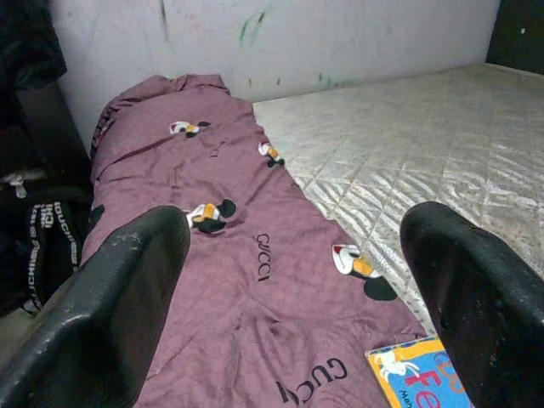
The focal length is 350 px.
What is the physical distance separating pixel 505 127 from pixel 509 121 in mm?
58

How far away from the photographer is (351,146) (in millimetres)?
993

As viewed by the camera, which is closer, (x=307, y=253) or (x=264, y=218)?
(x=307, y=253)

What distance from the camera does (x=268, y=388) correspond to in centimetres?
36.8

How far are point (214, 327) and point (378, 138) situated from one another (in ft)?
2.497

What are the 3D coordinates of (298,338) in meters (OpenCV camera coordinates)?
(0.031, 0.169, 0.433)

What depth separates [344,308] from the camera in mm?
497

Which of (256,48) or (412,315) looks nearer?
(412,315)

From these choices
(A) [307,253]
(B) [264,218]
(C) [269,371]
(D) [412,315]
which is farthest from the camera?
(B) [264,218]

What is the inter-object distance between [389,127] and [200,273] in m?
0.795

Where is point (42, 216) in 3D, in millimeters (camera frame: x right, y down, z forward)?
(-637, 35, 956)

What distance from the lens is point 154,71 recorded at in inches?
49.04

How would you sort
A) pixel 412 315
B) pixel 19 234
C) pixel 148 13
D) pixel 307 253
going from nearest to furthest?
1. pixel 412 315
2. pixel 307 253
3. pixel 19 234
4. pixel 148 13

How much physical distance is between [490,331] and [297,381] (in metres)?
0.359

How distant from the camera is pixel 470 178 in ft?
2.650

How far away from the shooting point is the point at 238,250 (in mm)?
611

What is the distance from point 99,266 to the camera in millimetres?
66

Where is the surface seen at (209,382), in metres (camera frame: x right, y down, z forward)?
(-0.077, 0.214, 0.416)

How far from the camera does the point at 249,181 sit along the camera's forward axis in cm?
82.0

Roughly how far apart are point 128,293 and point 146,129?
107.5cm

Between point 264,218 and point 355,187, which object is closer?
point 264,218

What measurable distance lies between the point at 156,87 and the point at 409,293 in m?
1.056

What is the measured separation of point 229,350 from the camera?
0.436 meters
